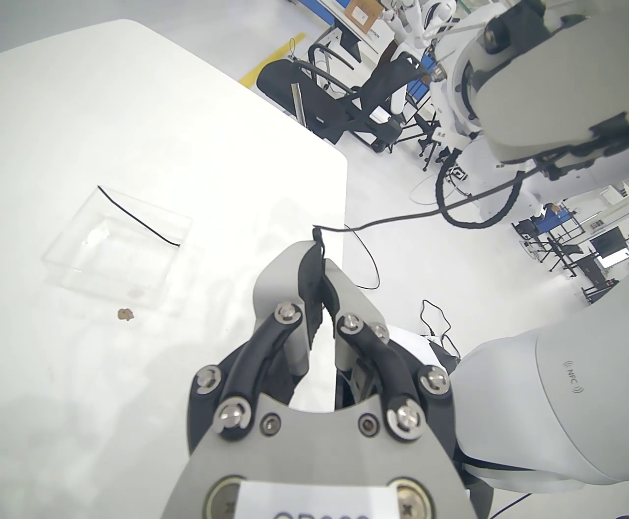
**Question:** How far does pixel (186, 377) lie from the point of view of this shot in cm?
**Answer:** 21.3

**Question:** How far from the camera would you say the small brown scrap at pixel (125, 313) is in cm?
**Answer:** 21.5

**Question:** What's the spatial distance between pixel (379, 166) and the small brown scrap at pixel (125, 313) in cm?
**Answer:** 266.8

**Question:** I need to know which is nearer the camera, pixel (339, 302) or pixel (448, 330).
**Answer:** pixel (339, 302)

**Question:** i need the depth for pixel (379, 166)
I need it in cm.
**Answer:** 252.4

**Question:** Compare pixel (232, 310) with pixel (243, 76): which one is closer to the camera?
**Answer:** pixel (232, 310)

